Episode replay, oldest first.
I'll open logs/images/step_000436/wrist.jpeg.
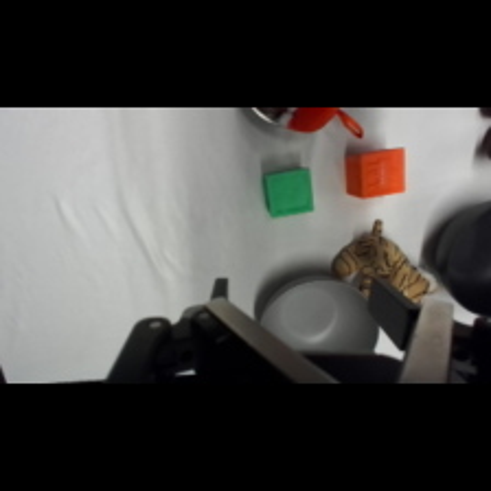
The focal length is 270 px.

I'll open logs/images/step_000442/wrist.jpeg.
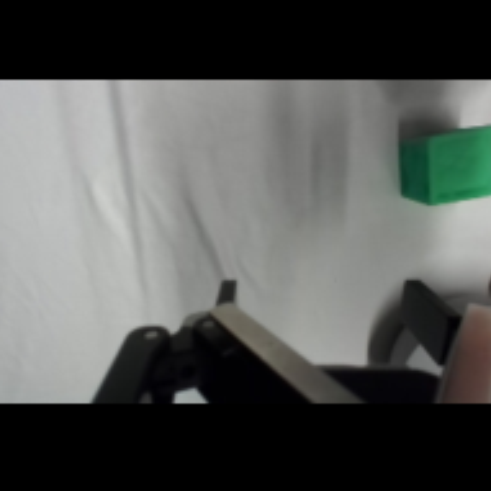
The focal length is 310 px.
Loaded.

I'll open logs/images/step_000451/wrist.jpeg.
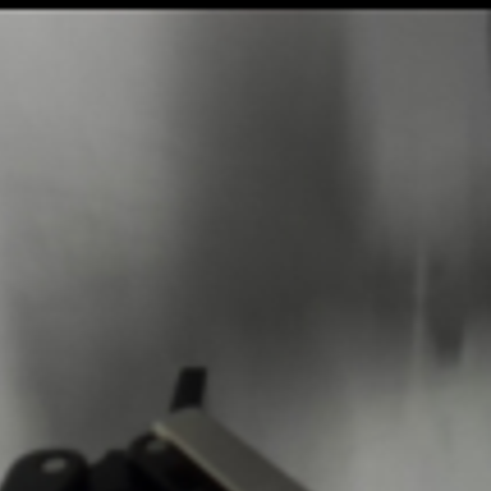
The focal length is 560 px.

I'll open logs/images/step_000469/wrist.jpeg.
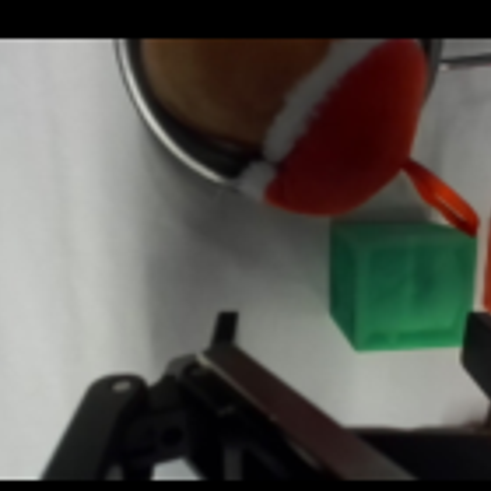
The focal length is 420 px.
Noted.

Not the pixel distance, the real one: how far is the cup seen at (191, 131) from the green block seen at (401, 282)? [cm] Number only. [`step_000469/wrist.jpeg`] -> 11.5
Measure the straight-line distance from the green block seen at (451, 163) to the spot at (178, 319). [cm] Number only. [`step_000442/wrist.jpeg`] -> 29.4
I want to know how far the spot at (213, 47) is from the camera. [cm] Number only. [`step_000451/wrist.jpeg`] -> 17.1
